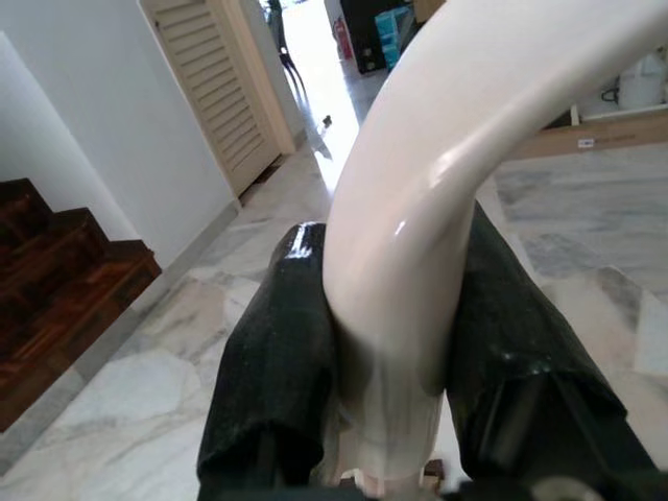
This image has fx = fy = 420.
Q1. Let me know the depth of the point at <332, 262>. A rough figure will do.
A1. 6 centimetres.

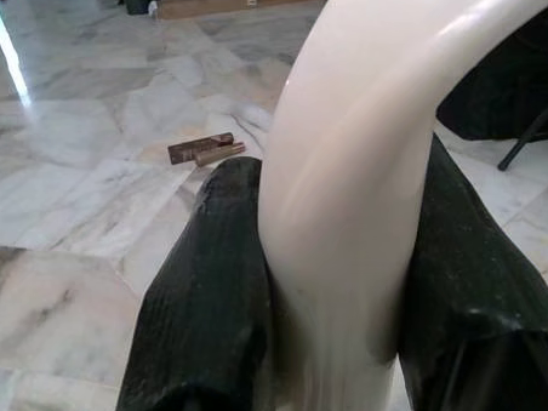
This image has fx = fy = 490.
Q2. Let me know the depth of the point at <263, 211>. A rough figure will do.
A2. 6 centimetres.

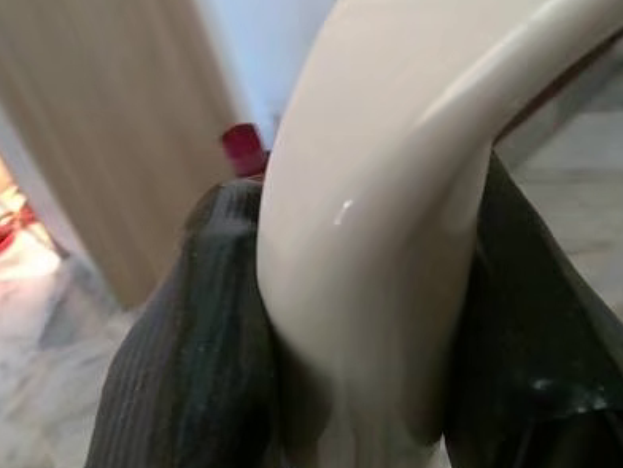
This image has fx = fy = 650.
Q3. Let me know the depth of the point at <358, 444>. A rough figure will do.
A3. 7 centimetres.

